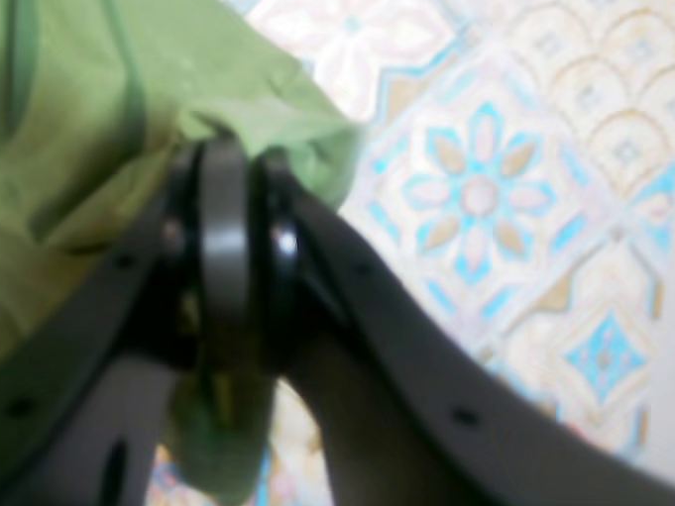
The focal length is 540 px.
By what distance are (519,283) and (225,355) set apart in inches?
7.07

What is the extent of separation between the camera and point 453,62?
0.764ft

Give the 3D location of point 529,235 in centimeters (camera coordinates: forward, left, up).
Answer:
(24.9, -8.0, 0.8)

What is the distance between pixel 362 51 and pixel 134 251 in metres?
0.169

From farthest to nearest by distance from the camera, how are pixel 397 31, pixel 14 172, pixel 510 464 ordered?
1. pixel 397 31
2. pixel 14 172
3. pixel 510 464

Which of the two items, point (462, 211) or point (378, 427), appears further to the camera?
point (462, 211)

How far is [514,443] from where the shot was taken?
0.193 feet

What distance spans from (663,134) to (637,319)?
0.264 ft

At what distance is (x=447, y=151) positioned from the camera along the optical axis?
238 millimetres

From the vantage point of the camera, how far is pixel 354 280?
82 millimetres

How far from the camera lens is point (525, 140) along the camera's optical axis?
244mm

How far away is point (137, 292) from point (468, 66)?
0.650ft

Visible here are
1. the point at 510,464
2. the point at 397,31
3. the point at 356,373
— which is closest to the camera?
the point at 510,464

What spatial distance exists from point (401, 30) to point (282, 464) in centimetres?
19.1

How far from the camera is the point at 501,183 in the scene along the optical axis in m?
0.244

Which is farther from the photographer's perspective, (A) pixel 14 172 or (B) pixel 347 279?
(A) pixel 14 172

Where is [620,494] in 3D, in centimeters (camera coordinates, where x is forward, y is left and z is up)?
(5.4, -2.4, -2.1)

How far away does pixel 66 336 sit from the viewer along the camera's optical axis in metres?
0.065

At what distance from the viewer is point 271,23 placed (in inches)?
8.48

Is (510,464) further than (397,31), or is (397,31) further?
(397,31)

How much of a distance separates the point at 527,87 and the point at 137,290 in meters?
0.211

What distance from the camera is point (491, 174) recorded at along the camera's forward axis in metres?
0.243

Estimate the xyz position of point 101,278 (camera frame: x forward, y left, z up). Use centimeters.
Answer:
(7.7, 3.6, -0.4)
